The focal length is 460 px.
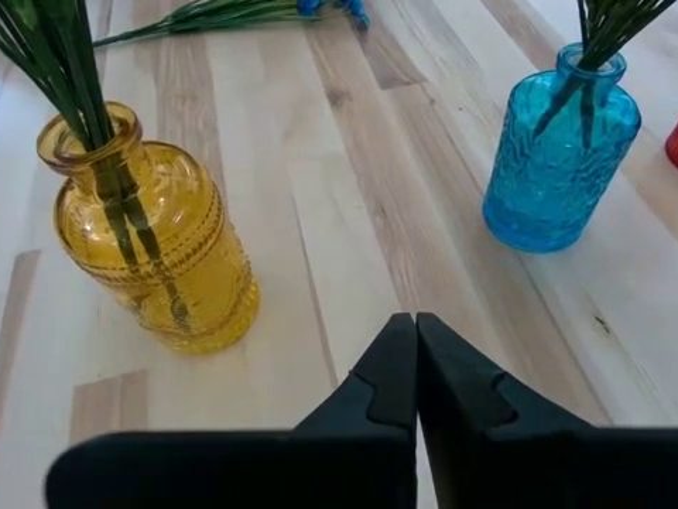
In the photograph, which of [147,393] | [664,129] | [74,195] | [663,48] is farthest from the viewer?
[663,48]

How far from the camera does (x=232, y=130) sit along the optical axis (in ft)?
1.159

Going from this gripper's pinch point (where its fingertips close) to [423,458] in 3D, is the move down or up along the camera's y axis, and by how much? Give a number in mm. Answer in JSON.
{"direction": "down", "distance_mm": 76}

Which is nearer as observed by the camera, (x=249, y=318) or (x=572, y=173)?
(x=572, y=173)

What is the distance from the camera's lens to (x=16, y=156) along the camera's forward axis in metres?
0.356

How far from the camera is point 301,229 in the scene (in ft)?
0.960

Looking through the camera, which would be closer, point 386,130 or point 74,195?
point 74,195

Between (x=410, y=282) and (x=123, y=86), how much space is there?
0.304 m

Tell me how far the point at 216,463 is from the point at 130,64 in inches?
18.02

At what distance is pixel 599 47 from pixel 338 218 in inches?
6.64

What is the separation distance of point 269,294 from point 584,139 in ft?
0.604

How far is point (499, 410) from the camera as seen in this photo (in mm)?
60

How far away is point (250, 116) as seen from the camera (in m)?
0.362

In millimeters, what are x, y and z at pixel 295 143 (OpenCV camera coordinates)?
(-31, -82, 339)

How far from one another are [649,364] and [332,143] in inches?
9.54

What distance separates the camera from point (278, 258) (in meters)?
0.282

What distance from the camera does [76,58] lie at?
0.141m

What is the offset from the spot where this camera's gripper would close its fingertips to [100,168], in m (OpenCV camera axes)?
(-0.101, -0.049, 0.057)

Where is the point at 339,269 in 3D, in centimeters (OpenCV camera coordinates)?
(0.1, 0.9, 27.3)

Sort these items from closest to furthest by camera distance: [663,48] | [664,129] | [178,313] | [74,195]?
[74,195], [178,313], [664,129], [663,48]

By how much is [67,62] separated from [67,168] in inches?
1.42

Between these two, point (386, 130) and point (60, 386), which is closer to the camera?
point (60, 386)

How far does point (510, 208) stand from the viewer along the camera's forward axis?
25.1 cm

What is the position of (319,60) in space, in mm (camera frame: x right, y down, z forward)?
(-16, -168, 398)

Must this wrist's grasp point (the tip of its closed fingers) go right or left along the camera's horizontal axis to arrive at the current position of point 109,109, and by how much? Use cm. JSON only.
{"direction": "left", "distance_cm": 9.8}

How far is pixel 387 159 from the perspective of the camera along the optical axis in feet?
1.058

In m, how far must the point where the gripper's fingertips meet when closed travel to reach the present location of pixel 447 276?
0.162
